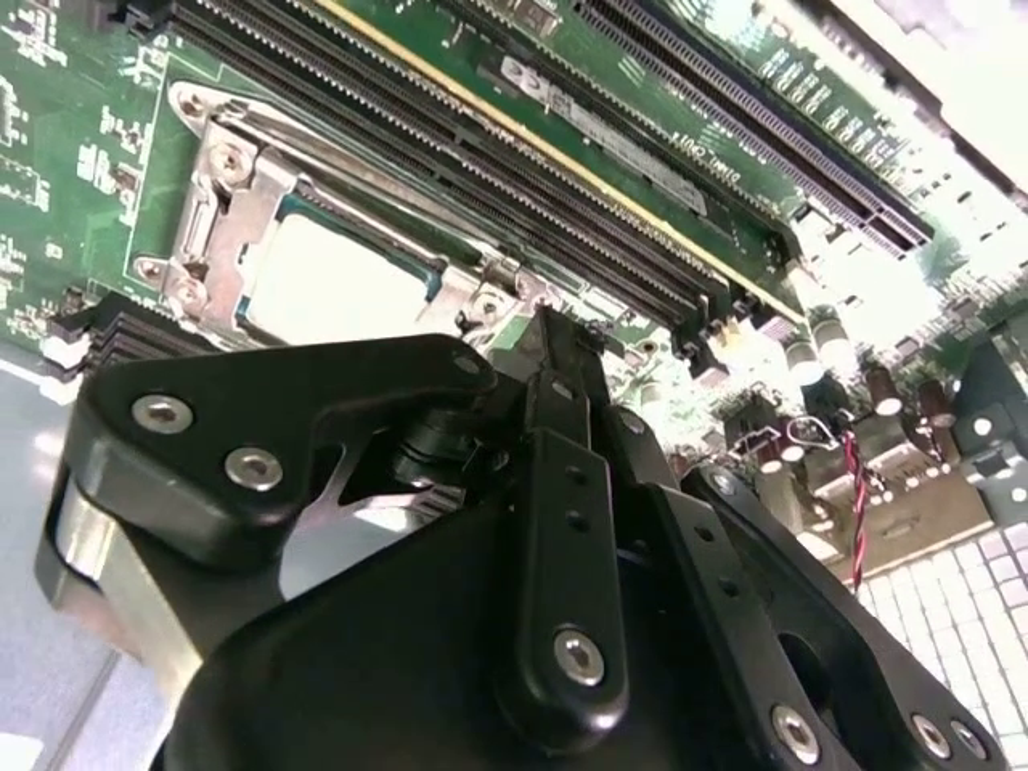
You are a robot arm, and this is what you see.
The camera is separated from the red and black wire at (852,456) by 16.4 cm.
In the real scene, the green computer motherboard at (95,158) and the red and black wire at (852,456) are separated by 20.4 cm, point to point.
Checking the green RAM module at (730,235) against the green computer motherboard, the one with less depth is the green RAM module.
